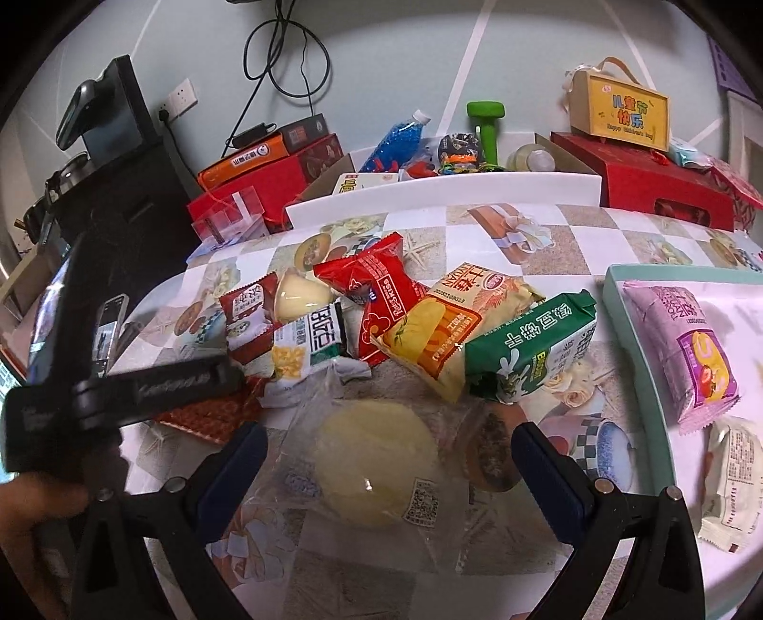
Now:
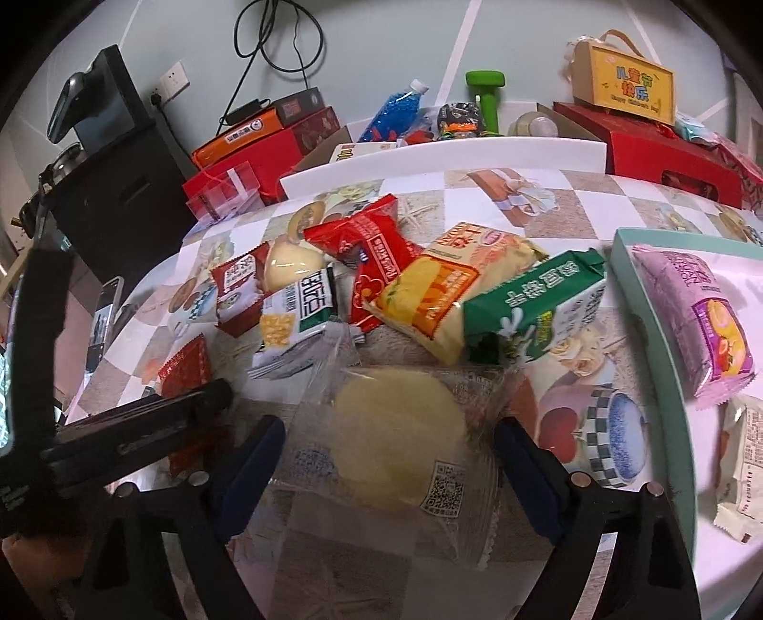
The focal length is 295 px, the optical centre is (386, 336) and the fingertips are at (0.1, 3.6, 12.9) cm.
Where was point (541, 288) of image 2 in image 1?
[537, 330]
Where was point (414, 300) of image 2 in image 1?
[420, 341]
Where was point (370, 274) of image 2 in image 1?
[378, 313]
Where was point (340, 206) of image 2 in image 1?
[345, 240]
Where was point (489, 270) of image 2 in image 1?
[489, 313]
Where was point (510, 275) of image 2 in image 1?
[509, 317]
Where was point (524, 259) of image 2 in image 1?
[522, 302]
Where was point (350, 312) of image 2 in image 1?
[357, 346]
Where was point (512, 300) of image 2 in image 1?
[511, 342]
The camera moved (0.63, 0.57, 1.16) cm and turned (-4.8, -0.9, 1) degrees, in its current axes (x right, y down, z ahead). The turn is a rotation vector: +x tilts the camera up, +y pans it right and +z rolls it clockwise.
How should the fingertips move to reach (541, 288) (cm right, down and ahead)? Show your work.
Match in image 1: (537, 330)
Lens distortion: too large to triangulate
Estimated depth ≈ 11.0 cm
Right of the camera ≈ 6.5 cm
Down from the camera ≈ -2.0 cm
From the fingertips = (right, down, depth) - fingertips = (6.5, -2.0, 11.0) - (0.1, 3.6, 12.9) = (6.4, -5.6, -1.9) cm
Between the fingers? no
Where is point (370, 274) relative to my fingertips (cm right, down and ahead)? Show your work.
Match in image 1: (378, 313)
Lens distortion: small
With the camera's turn undone = (378, 313) rotated by (4.8, 0.9, -1) degrees = (382, 288)
Shift in y = 288 - 274 = 14 px
Pixels from centre = 288 - 336 = -48 px
Depth = (focal length * move down - pixels from centre * move ahead) / shift = (295 * 0.57 - (-48) * 1.16) / 14 = (168.15 - (-55.68)) / 14 = 223.83 / 14 = 16.0 cm
Right of the camera = (x - centre x) * depth / focal length = (370 - 386) * 16.0 / 295 = -0.9 cm
Down from the camera = (y - centre y) * depth / focal length = (274 - 336) * 16.0 / 295 = -3.4 cm
From the fingertips = (right, down, depth) - fingertips = (-0.9, -3.4, 16.0) - (0.1, 3.6, 12.9) = (-1.0, -7.0, 3.1) cm
Between the fingers? no
